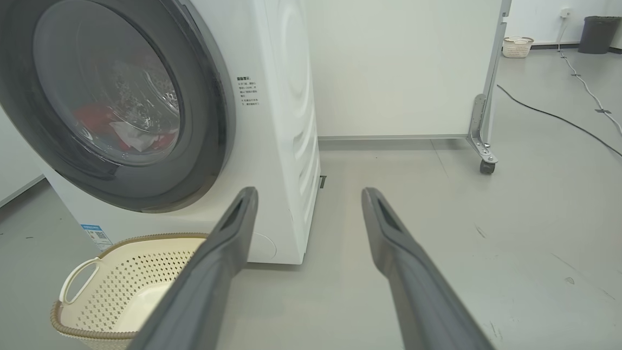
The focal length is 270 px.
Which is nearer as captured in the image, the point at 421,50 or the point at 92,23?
the point at 92,23

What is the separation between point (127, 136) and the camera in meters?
0.494

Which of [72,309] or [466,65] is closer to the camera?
[72,309]

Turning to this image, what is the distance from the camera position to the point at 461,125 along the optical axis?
3.036 feet

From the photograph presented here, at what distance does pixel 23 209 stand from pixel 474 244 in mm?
1581

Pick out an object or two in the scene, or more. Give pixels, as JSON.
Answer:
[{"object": "dark bin", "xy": [600, 33]}, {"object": "glass", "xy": [109, 125]}, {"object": "cable", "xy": [564, 120]}]

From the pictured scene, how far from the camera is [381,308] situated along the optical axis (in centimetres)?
49.7

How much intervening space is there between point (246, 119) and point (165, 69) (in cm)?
13.5

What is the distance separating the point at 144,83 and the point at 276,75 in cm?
23.2

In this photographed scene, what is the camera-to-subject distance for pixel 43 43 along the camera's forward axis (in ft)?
1.322

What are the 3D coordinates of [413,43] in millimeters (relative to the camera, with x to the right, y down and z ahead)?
(303, -391, 822)

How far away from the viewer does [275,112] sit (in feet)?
1.388

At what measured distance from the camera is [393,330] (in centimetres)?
45.6

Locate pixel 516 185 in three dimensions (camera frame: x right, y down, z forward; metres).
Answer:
(0.599, 0.031, 0.792)

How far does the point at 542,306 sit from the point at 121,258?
839 millimetres

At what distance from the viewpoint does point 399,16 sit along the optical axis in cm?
79.4

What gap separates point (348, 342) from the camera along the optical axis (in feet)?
1.463

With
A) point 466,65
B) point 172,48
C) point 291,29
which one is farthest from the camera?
point 466,65
